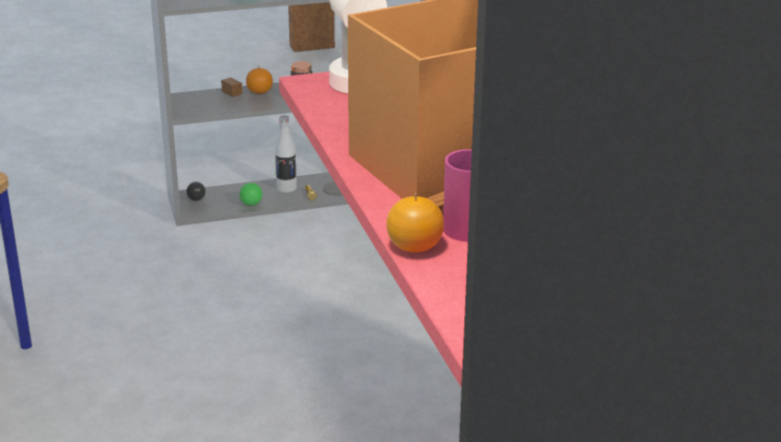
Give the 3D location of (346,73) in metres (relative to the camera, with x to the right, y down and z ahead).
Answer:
(-0.072, -0.244, 2.054)

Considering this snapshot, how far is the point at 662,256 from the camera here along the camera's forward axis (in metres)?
1.342

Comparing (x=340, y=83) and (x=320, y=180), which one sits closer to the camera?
(x=340, y=83)

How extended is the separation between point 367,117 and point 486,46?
63.0 cm

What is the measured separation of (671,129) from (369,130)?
60.3cm

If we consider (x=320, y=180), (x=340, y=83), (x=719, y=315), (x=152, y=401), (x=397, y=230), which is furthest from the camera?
(x=320, y=180)

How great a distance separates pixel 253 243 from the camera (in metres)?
3.479

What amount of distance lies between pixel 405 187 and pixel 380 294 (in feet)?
5.083

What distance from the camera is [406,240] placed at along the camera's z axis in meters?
1.576

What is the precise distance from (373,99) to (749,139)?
0.602 m

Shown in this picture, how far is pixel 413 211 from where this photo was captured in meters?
1.573

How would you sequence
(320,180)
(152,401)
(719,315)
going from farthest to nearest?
(320,180), (152,401), (719,315)

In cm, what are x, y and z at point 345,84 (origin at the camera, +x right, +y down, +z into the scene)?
(-7.4, -22.6, 205.4)

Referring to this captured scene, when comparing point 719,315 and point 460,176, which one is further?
point 460,176

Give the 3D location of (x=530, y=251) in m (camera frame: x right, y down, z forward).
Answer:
(0.145, 0.032, 1.285)

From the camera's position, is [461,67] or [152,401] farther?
[152,401]

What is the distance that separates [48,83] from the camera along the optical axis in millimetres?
4483

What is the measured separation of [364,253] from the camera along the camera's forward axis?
11.269 feet

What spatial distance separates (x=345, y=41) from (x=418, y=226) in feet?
1.883

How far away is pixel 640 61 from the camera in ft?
3.992

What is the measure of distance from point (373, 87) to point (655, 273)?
553mm

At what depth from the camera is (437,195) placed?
169.8 centimetres

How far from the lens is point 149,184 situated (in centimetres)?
379.0
